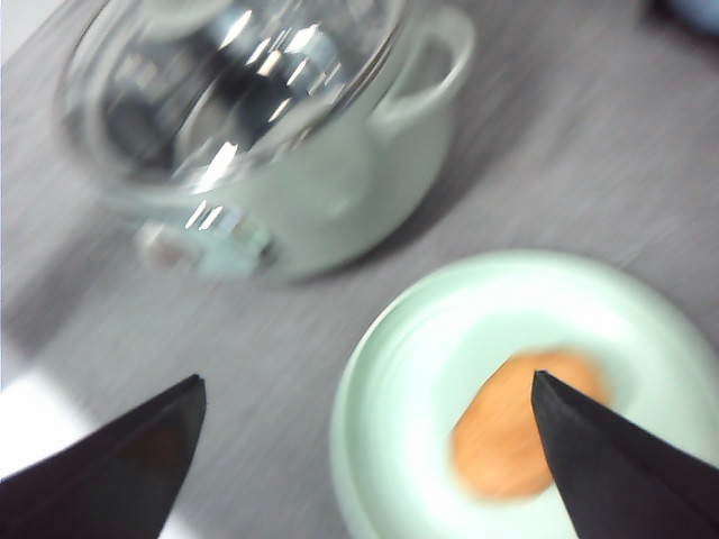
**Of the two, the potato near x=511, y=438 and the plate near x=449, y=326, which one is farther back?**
It's the plate.

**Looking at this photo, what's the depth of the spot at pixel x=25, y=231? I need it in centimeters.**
That's 50.4 cm.

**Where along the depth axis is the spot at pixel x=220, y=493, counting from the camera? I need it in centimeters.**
Looks like 32.7 cm.

